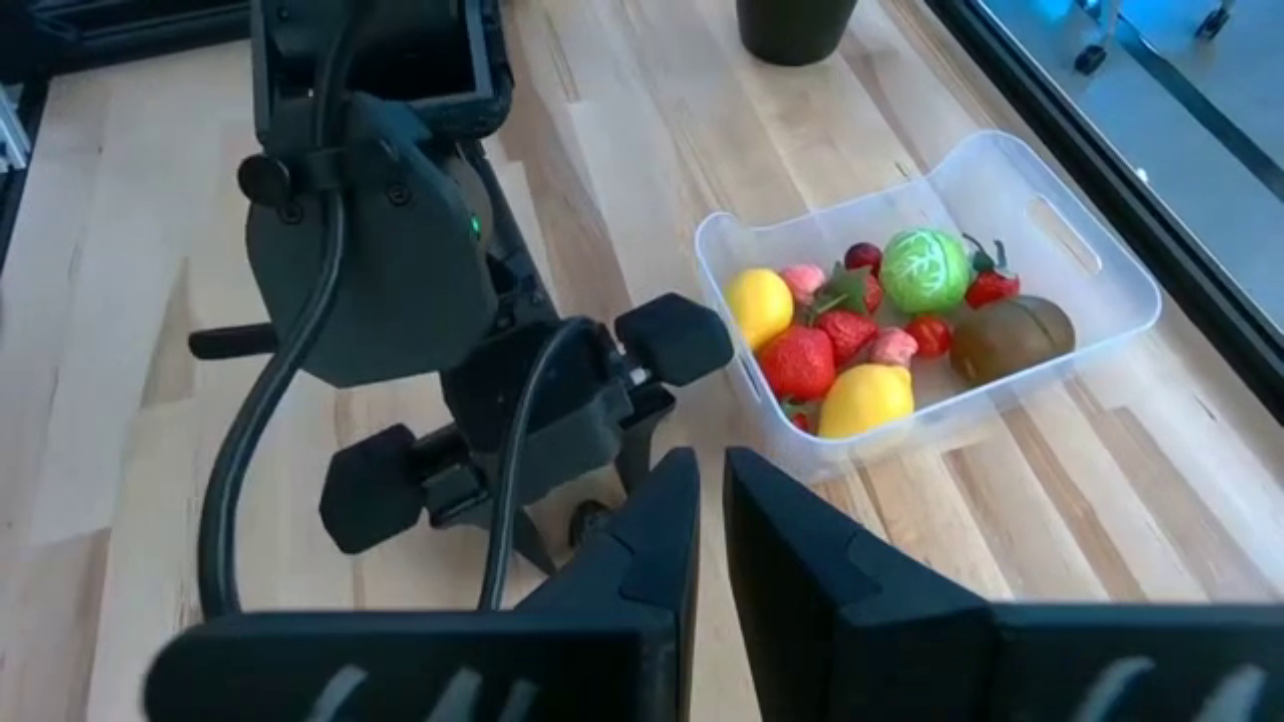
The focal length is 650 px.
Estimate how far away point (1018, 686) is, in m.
0.04
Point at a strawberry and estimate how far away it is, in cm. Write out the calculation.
Position in the image: (795, 357)
Edge pixels: (784, 333), (817, 398)
Apparent span = √((817 - 784)² + (398 - 333)²) = 73 px
True span ≈ 3.9 cm
Depth = focal length × true span / apparent span = 650 × 3.9 / 73 = 34.7 cm
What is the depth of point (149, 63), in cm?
55.3
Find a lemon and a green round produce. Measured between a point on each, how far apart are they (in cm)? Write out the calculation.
Lemon: at (759, 299), depth ≈ 35.9 cm
Green round produce: at (925, 277), depth ≈ 35.8 cm
Gap across the image ≈ 9.3 cm
Depth gap = 35.9 - 35.8 = 0.1 cm
Straight-line distance = √(gap across the image² + depth gap²) = √(9.3² + 0.1²) = 9.3 cm
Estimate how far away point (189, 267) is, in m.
0.44
